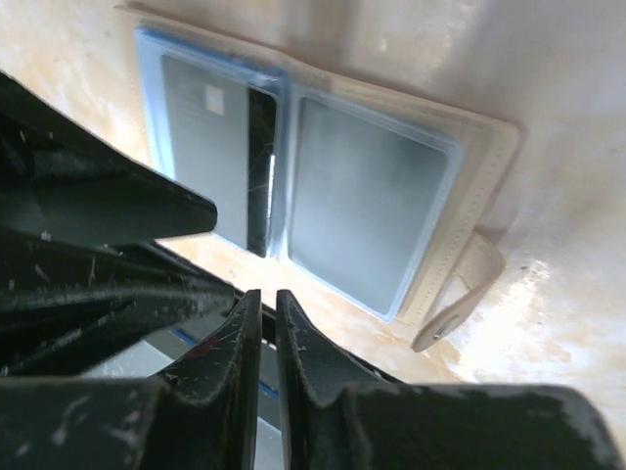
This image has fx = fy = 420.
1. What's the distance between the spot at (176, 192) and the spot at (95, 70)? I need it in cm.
11.1 cm.
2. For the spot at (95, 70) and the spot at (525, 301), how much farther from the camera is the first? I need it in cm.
3.9 cm.
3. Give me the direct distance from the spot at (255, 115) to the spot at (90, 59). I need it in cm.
10.3 cm.
